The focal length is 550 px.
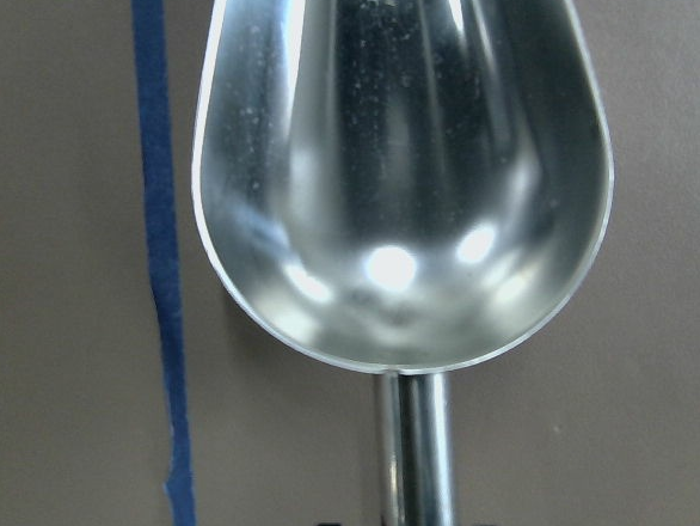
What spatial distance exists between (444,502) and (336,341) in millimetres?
57

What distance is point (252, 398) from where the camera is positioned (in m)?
0.179

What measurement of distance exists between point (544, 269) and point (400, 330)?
1.65 inches

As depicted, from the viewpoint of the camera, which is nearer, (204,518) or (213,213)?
(213,213)

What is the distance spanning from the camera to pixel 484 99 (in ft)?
0.514

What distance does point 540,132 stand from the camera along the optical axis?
6.11 inches

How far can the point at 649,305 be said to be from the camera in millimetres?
173

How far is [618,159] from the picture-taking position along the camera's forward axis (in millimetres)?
169

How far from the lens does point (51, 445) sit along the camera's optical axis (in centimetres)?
18.2

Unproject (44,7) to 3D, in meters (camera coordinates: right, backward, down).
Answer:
(-0.094, -0.171, -0.079)

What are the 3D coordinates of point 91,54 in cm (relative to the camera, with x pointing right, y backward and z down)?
(-8.0, -17.1, -6.4)

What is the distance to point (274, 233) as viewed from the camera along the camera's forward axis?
150mm

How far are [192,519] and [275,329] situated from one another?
86mm

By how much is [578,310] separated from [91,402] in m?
0.159

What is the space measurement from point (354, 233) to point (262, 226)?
0.025m

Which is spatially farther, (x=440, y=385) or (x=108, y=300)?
(x=108, y=300)

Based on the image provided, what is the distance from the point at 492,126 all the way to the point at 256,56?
0.225 ft

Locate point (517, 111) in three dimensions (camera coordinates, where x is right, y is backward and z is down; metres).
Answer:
(0.048, -0.156, -0.043)

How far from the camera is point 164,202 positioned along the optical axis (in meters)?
0.174

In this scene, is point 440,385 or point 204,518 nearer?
point 440,385

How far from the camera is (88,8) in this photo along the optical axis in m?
0.170
